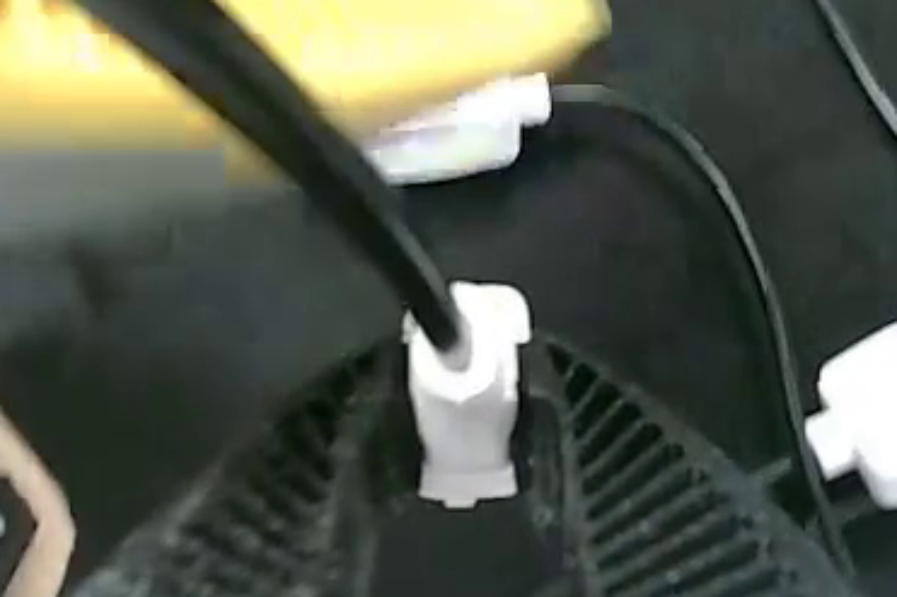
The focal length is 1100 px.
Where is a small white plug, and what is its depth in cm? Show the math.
Position in the image: (467, 385)
Opposite edges: (409, 395), (518, 395)
Apparent span = 518 - 409 = 109 px
Real span ≈ 1.2 cm
Depth = focal length × real span / apparent span = 1100 × 1.2 / 109 = 12.1 cm
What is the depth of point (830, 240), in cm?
25.1
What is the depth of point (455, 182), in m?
0.253
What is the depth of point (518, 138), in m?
0.255
